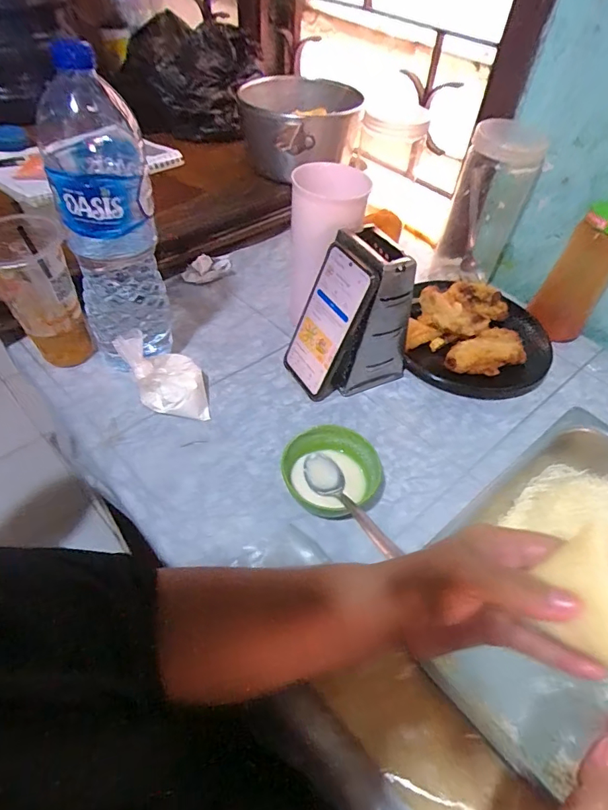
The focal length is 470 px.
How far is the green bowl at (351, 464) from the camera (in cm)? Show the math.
Edge pixels: (281, 471), (384, 472)
True size: about 10.2 cm
Size in the image = sqrt((384 - 281)^2 + (472 - 471)^2) = 103 px
Depth = focal length * true size / size in the image = 470 * 10.2 / 103 = 46.5 cm
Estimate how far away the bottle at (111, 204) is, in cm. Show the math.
Edge pixels: (69, 38), (149, 357)
True size: about 33.4 cm
Size in the image = sqrt((149 - 69)^2 + (357 - 38)^2) = 329 px
Depth = focal length * true size / size in the image = 470 * 33.4 / 329 = 47.7 cm
